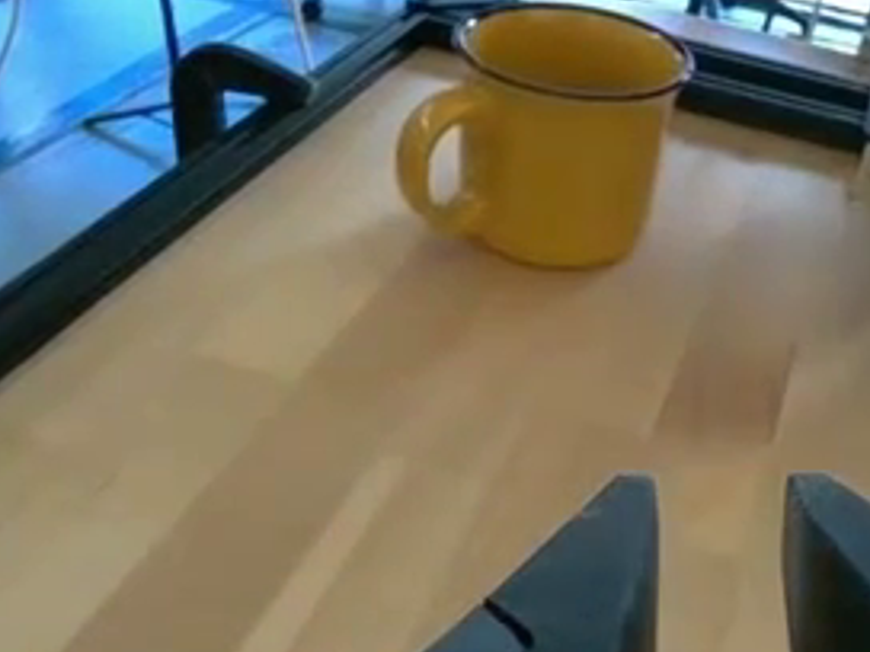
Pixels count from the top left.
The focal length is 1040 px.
The span of the mug from edge to edge is 11 centimetres.
The distance from the camera to the mug is 45 centimetres.
